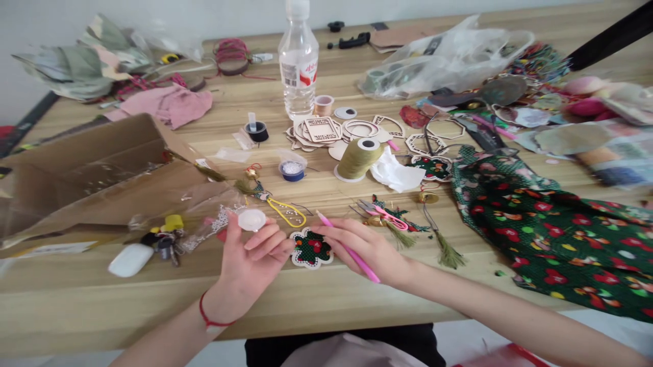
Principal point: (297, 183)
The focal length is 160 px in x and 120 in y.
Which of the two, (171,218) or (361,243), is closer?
(361,243)

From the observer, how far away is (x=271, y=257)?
8.24 inches

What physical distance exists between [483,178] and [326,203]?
305 millimetres

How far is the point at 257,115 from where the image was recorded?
41.9cm

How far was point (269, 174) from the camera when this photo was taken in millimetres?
339

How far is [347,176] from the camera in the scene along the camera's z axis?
0.303 meters

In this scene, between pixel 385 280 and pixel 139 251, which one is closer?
pixel 385 280

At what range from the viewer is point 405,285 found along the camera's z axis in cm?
19.0

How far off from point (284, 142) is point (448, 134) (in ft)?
1.239

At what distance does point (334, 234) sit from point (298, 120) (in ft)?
1.055

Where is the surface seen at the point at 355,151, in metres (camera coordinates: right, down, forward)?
(0.085, -0.063, 0.233)

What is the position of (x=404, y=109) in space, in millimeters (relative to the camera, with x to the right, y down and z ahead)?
(273, -251, 404)

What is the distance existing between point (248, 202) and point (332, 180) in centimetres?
17.9

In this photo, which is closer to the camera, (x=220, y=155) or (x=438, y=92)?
(x=220, y=155)

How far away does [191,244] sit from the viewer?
0.915 ft

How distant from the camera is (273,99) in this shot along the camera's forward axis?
0.450 meters

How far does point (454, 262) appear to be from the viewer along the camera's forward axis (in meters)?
0.246

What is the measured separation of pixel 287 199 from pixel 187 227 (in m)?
0.195

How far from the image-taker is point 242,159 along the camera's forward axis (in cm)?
36.1

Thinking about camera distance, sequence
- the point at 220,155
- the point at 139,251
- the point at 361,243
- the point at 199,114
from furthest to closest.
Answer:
the point at 199,114
the point at 220,155
the point at 139,251
the point at 361,243

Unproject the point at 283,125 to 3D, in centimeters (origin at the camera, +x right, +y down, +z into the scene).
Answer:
(-3.4, -19.7, 40.0)

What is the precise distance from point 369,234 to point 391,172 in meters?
0.187

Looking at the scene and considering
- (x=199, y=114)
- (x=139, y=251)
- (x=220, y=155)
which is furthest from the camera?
(x=199, y=114)
